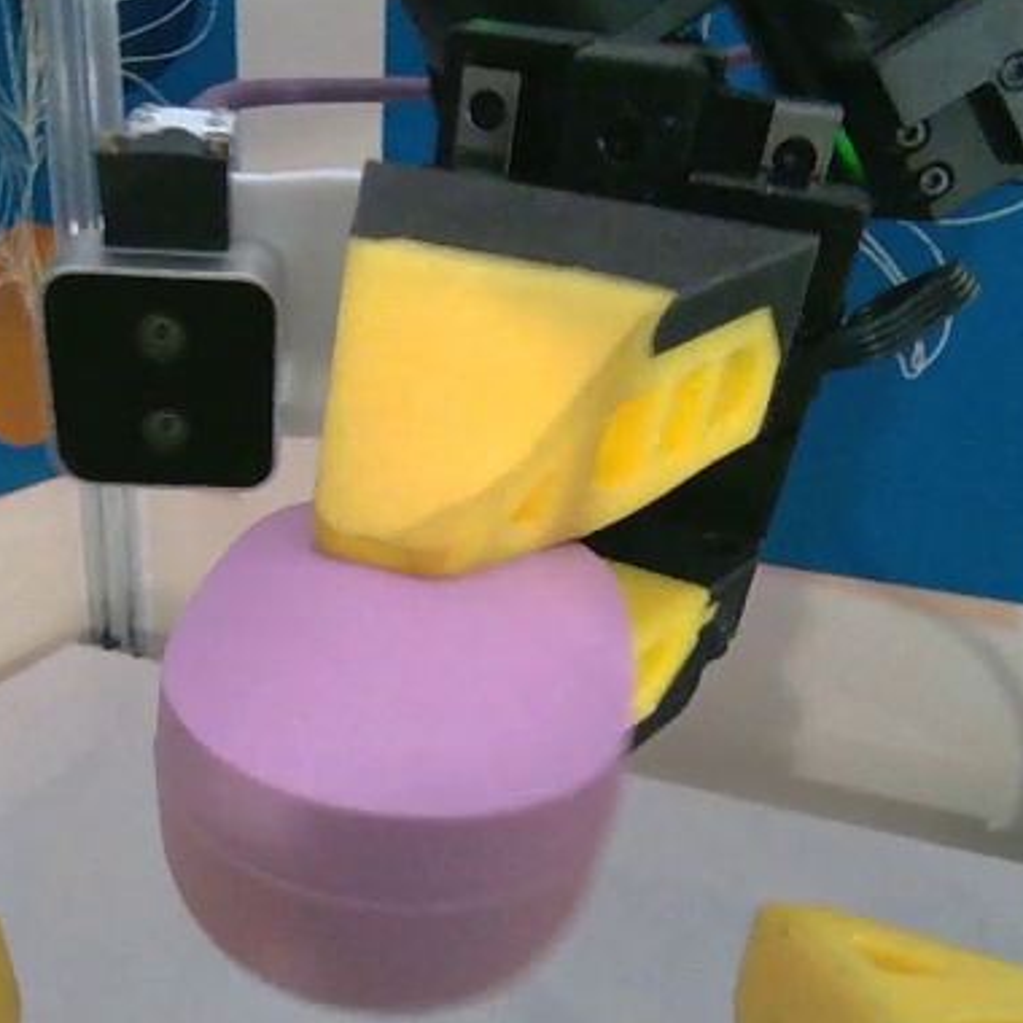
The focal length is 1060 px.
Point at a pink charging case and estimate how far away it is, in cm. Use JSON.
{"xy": [391, 749], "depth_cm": 8.5}
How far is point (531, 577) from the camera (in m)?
0.106
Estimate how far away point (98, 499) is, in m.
0.860
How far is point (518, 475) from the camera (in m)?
0.101
